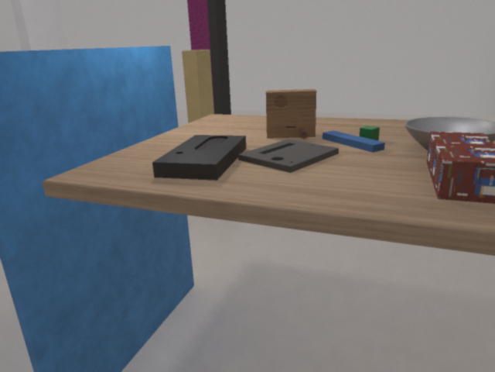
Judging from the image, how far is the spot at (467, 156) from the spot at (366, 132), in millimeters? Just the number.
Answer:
318
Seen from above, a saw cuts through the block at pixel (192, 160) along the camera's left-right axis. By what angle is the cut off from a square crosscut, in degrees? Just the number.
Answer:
14
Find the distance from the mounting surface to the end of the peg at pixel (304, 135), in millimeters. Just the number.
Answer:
49
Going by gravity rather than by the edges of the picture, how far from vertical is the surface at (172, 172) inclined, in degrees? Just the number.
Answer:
0
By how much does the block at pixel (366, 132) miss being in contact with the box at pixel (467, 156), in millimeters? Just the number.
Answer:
156
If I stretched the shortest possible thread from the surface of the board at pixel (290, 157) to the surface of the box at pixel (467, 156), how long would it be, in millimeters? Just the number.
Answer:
159
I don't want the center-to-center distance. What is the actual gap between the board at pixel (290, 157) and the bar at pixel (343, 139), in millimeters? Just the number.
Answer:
57
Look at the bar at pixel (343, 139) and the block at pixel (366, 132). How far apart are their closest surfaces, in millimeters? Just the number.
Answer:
14
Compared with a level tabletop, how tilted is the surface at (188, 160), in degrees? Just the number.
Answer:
1
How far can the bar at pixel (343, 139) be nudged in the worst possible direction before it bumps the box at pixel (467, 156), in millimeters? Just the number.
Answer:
101
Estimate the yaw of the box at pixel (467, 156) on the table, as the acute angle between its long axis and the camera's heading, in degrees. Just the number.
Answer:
20
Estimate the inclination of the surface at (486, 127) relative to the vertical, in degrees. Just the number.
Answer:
33
